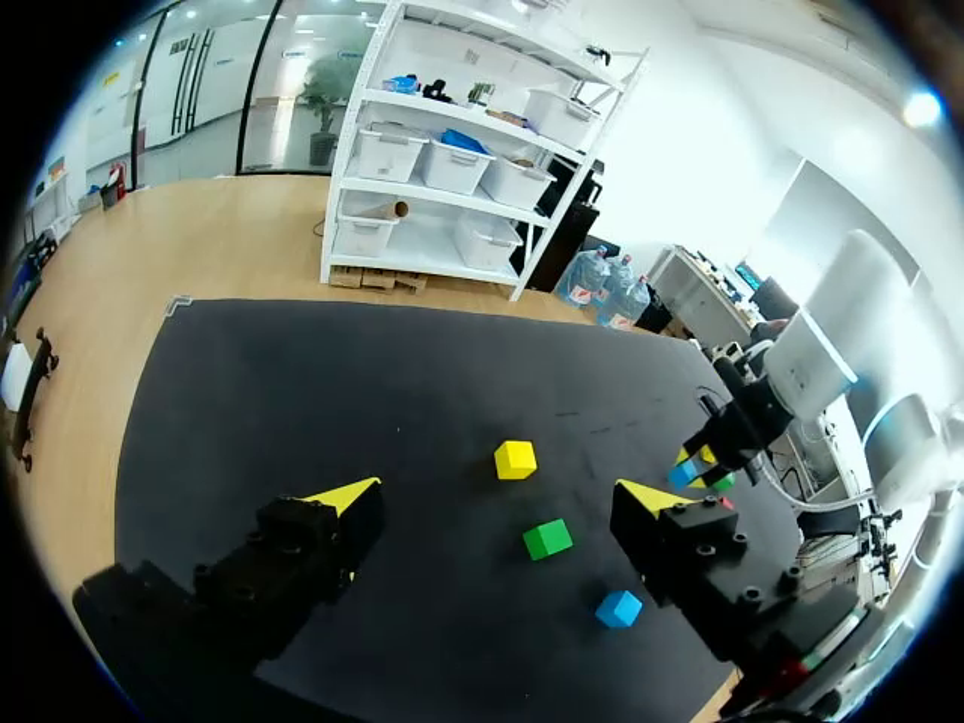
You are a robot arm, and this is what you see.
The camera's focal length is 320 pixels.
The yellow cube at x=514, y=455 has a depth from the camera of 300 millimetres.
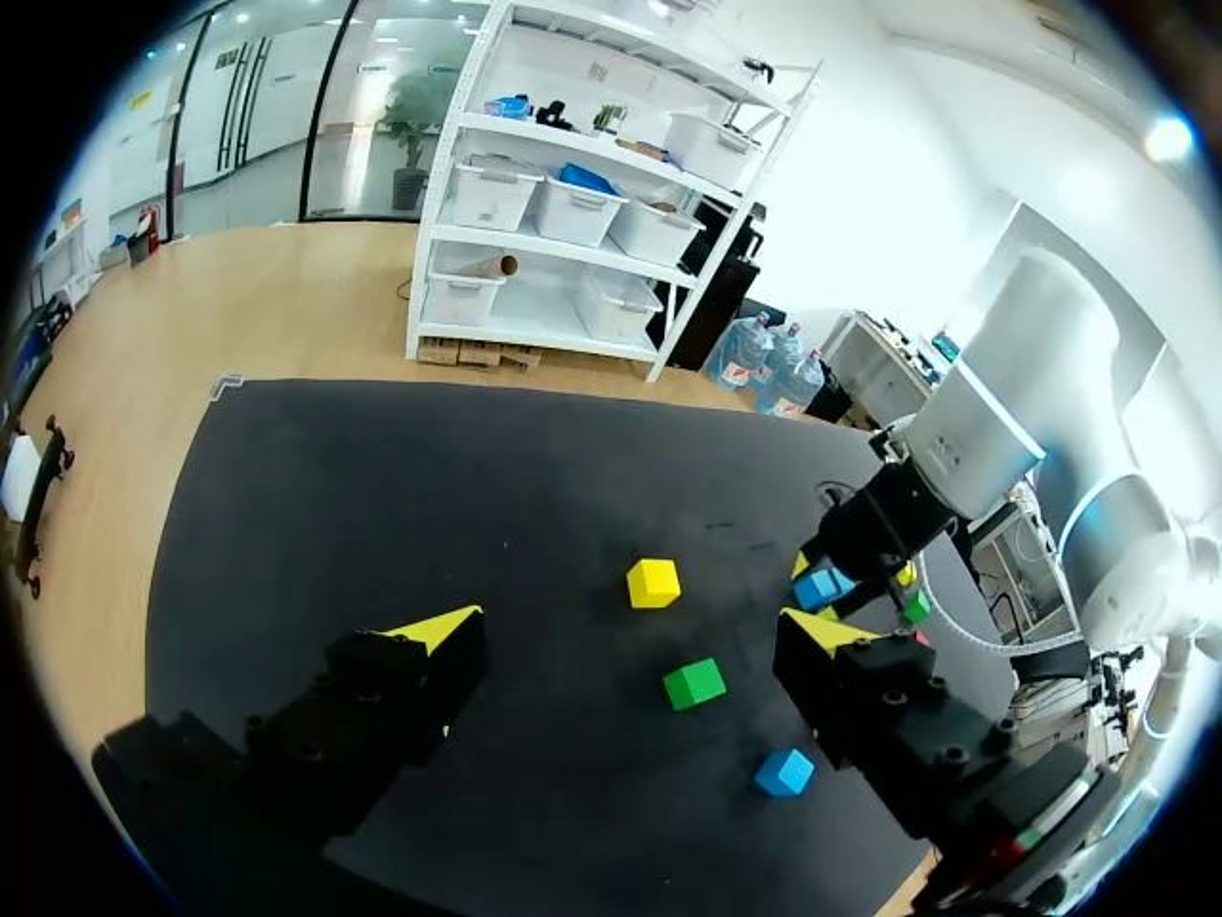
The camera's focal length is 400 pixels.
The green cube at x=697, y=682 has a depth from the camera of 254 millimetres.
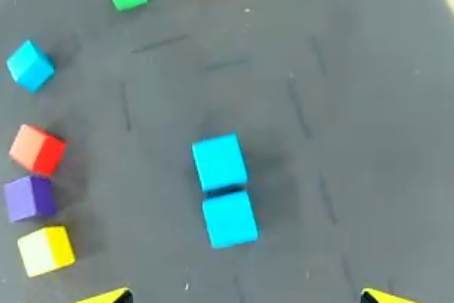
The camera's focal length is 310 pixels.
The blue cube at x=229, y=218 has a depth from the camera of 196 millimetres.
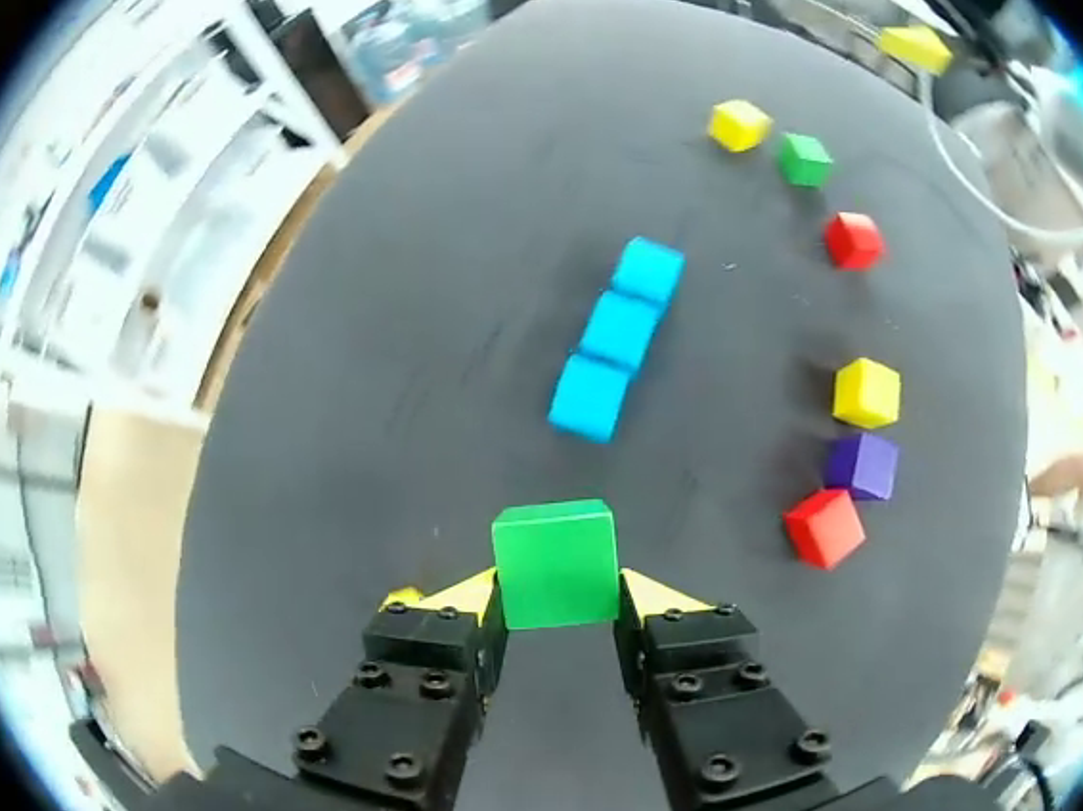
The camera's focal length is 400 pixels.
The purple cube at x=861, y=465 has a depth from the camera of 166 millimetres.
